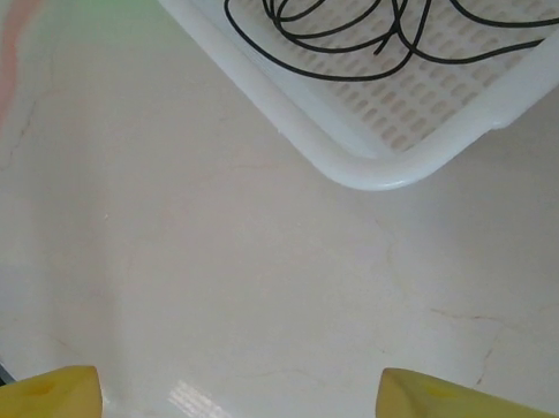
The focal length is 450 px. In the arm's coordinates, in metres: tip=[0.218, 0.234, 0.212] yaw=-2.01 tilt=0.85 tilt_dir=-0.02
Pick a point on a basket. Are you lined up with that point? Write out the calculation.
Basket: at (374, 164)
Going straight down, the gripper lands at: (378, 371)
Error right in the image: about 0.020 m
Error up in the image: about 0.087 m
Image right, in the arm's axes = (cos(yaw), sin(yaw)) = (cos(-2.01), sin(-2.01)) = (-0.425, -0.905)
Image up, in the arm's axes = (-sin(yaw), cos(yaw)) = (0.905, -0.425)
Move = error right * image right + error up * image up = 0.020 * (-0.425, -0.905) + 0.087 * (0.905, -0.425) = (0.070, -0.055) m
Target = tip + move = (0.218, 0.234) + (0.070, -0.055) = (0.288, 0.179) m
Length of the move = sqrt(0.070^2 + (-0.055)^2) = 0.089 m
Lined up (within 0.02 m)? 0.089 >= 0.02, so no
